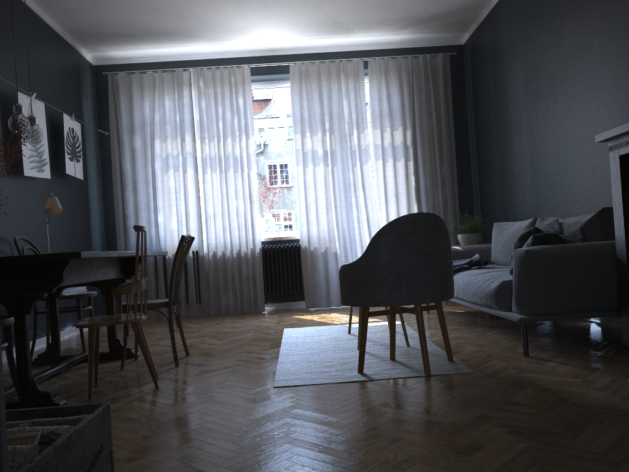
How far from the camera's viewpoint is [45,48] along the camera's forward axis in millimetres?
5041

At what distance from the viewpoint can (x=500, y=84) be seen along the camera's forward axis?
535cm

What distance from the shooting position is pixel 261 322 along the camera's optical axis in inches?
206

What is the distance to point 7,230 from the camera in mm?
4164

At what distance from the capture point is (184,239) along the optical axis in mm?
3389

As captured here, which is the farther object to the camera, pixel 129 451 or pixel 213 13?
pixel 213 13

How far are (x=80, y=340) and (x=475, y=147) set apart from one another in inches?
181

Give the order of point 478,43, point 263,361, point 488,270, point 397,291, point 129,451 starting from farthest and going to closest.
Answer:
point 478,43, point 488,270, point 263,361, point 397,291, point 129,451

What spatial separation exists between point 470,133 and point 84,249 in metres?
4.46

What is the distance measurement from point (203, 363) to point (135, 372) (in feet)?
1.33

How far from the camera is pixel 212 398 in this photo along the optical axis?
8.35ft

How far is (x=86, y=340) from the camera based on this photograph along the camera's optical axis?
15.7 ft

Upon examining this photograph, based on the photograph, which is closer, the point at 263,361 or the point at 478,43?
the point at 263,361

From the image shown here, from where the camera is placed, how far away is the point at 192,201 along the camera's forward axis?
241 inches

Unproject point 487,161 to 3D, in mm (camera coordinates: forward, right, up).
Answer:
(5863, 1861, 890)

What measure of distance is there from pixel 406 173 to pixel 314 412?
4337 millimetres

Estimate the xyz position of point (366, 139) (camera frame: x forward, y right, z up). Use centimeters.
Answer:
(616, 59, 119)

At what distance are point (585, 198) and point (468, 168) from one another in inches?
98.8

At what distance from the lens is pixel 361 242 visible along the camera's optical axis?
608 centimetres

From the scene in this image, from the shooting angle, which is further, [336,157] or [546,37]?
[336,157]

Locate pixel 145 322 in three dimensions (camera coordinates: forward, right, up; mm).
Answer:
(5856, -1813, -841)

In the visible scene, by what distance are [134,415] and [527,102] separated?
4103 mm

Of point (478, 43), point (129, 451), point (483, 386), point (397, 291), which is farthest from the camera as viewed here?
point (478, 43)
